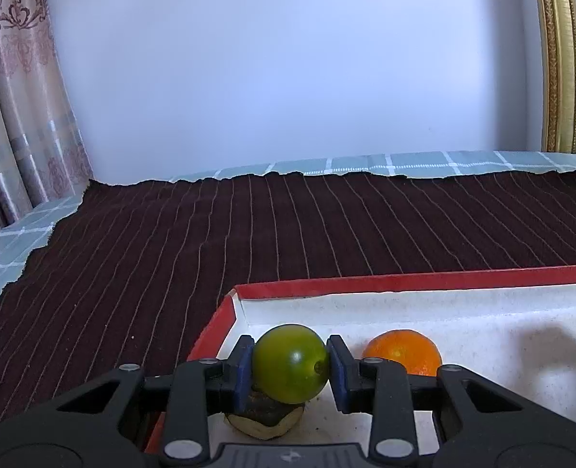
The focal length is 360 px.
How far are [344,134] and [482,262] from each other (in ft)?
1.870

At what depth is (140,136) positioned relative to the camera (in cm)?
91.5

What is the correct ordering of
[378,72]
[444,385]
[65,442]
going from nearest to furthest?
1. [65,442]
2. [444,385]
3. [378,72]

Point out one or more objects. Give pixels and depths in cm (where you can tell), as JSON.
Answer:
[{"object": "red-rimmed tray", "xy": [462, 280], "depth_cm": 20.3}, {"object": "orange", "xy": [403, 352]}, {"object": "round green fruit", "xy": [290, 363], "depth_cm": 12.6}]

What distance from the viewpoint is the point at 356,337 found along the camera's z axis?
21.6 centimetres

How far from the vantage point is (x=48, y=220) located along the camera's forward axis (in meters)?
0.557

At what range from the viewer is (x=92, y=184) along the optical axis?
599 millimetres

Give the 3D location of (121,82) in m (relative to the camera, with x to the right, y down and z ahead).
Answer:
(-0.451, -0.418, 0.846)

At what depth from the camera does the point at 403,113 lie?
71.6cm

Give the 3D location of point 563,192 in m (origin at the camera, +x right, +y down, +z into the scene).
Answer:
(0.335, -0.057, 0.342)

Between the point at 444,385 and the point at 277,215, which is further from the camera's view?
the point at 277,215

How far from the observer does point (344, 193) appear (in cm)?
41.4

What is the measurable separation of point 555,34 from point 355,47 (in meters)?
0.412

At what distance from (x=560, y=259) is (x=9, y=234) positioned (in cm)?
82.9

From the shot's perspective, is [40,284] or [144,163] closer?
[40,284]

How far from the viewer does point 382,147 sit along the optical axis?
76.8cm

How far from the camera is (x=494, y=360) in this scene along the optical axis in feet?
0.580

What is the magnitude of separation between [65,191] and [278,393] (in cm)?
112.3
